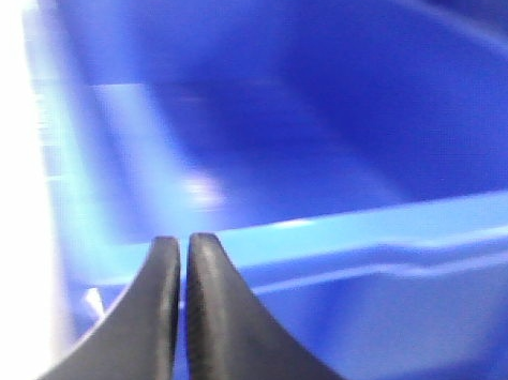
Current distance from fingertips to the empty tub at (371, 225)? Round it. -> From the fingertips, the distance to the empty tub at (371, 225) comes to 4 inches.
